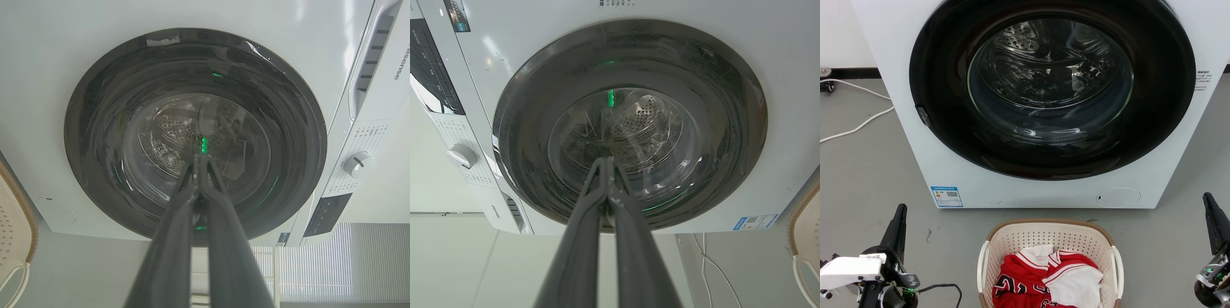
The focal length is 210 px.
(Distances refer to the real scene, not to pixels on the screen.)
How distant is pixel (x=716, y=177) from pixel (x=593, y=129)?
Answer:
274 mm
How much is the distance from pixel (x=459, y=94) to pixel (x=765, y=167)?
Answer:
640 mm
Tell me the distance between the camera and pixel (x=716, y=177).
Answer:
449 mm
